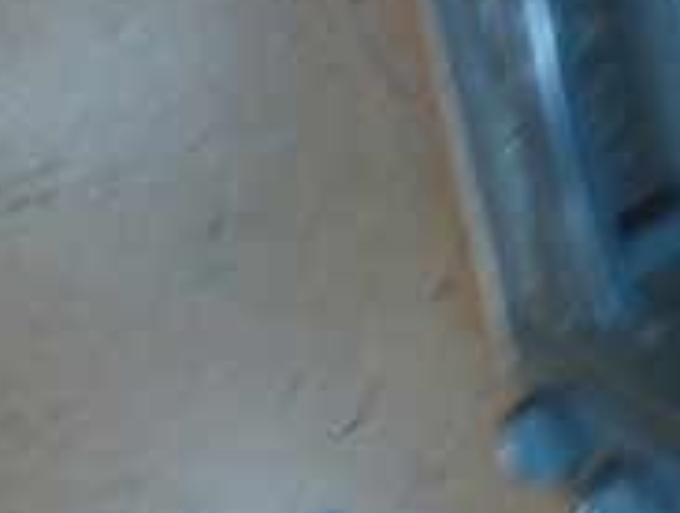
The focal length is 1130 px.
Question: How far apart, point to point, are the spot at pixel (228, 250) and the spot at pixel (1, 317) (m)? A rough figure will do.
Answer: 0.12

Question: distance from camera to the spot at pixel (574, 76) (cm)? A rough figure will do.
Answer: 30

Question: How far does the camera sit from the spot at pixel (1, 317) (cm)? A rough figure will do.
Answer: 56

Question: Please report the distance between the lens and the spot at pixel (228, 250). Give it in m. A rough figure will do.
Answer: 0.57

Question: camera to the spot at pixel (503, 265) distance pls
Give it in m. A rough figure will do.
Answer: 0.51

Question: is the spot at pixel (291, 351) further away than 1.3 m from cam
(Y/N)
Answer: N

